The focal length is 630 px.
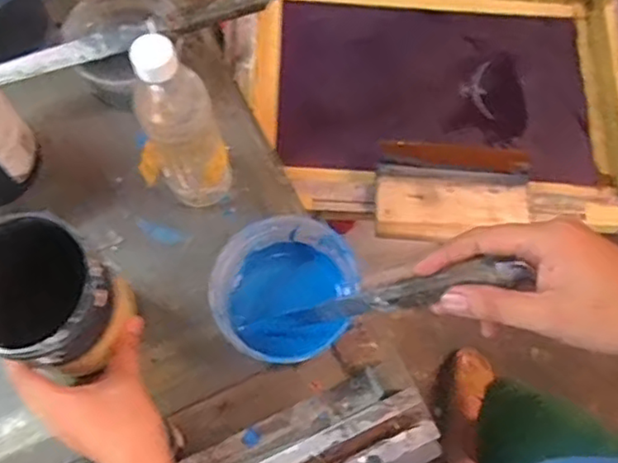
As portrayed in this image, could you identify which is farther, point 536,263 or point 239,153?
point 239,153

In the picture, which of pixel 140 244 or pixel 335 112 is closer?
pixel 140 244

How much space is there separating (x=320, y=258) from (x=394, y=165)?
8.51 inches

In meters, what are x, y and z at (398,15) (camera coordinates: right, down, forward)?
(0.117, -0.280, 0.866)

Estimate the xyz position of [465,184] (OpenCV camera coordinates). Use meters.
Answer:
(0.182, -0.053, 0.754)

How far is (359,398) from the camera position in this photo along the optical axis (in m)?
0.58

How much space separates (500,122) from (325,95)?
9.05 inches

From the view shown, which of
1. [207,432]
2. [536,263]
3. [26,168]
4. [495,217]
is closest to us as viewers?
[536,263]

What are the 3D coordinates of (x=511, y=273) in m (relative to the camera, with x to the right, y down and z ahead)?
(0.120, 0.026, 0.378)

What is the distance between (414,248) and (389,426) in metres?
0.23

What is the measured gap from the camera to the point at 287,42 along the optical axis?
85.0 centimetres

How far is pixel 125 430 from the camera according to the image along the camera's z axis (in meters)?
0.47

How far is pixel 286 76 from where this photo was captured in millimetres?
834

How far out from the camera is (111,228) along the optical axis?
0.64 metres

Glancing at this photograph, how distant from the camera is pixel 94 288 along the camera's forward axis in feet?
1.53

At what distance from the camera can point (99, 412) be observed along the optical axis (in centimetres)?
48.0

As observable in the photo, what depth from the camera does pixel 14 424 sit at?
574mm

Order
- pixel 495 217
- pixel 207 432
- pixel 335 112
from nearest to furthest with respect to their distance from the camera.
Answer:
pixel 495 217
pixel 335 112
pixel 207 432

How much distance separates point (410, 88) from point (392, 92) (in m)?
0.02

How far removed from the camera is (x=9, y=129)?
0.59 meters

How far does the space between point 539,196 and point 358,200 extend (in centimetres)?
22.2

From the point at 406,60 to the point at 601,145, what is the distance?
0.27m

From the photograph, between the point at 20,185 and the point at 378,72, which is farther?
the point at 378,72
